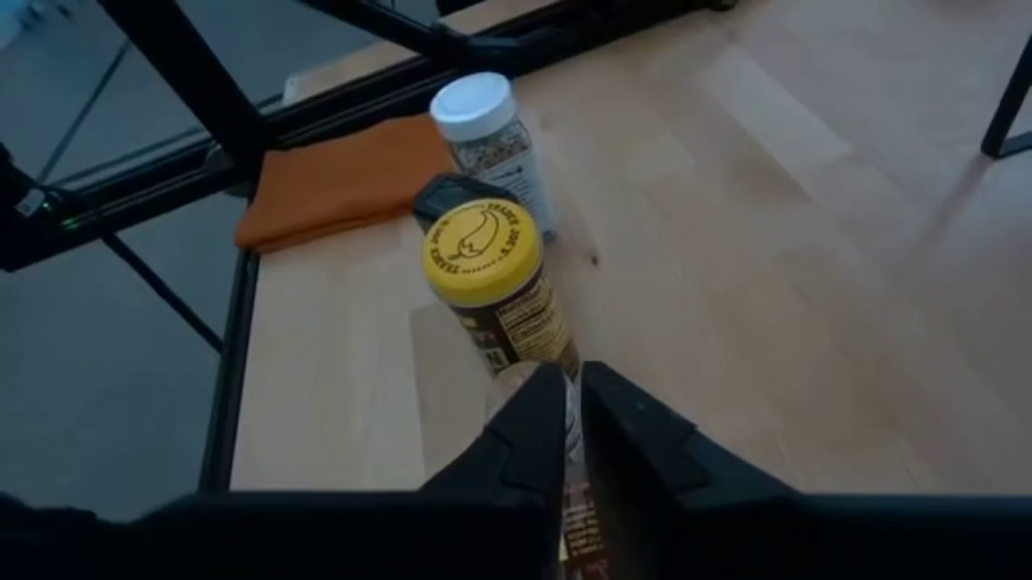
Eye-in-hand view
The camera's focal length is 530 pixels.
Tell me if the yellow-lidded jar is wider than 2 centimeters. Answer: Yes.
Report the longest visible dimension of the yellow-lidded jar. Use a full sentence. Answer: The length of the yellow-lidded jar is about 7.3 centimeters.
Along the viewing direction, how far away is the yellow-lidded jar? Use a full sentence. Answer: The distance from the camera to the yellow-lidded jar comes out to 20.5 centimeters.
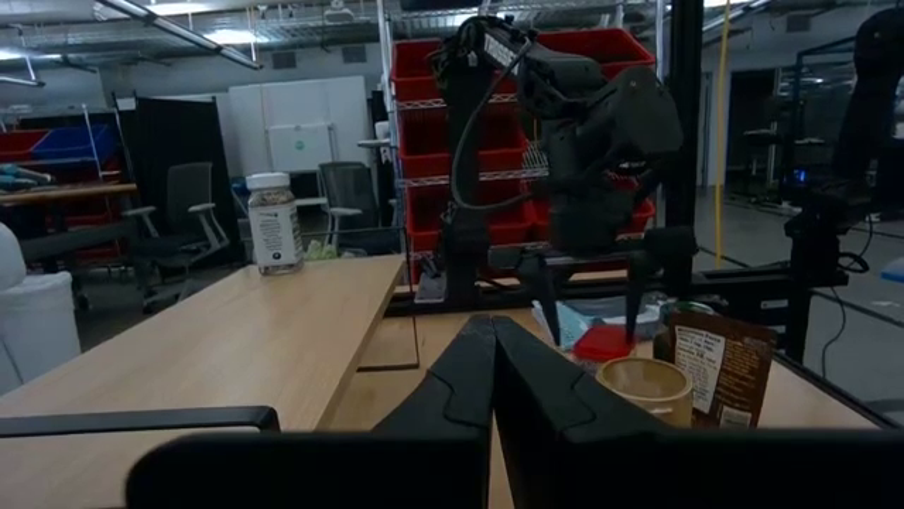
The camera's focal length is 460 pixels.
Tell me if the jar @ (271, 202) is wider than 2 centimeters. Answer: Yes.
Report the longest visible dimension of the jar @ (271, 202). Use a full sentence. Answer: The length of the jar @ (271, 202) is about 10.7 centimeters.
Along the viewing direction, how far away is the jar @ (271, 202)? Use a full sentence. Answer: The distance from the camera to the jar @ (271, 202) comes out to 47.4 centimeters.
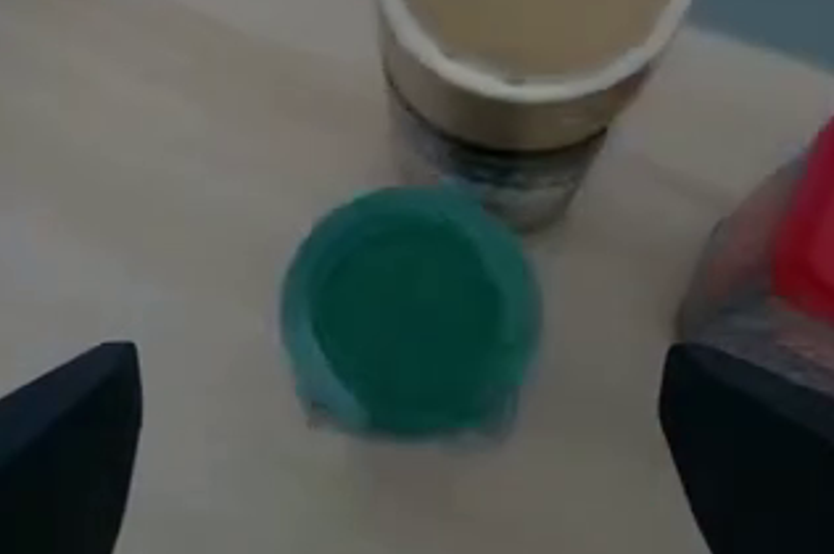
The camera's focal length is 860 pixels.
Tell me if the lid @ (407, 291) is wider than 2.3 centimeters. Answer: Yes.
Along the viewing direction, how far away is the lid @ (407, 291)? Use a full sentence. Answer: The distance from the camera to the lid @ (407, 291) comes out to 14.7 centimeters.
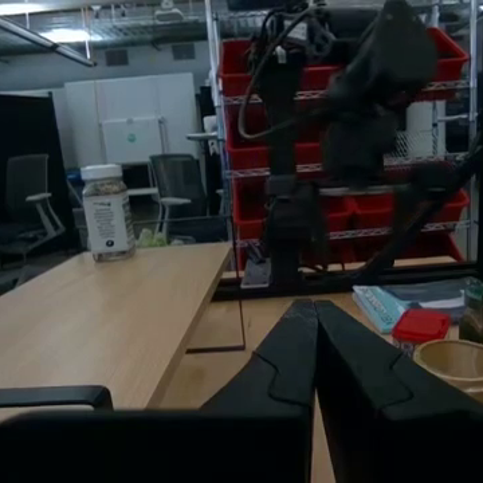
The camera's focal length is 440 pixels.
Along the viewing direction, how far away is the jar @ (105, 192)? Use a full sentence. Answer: The distance from the camera to the jar @ (105, 192) comes out to 47.5 centimeters.
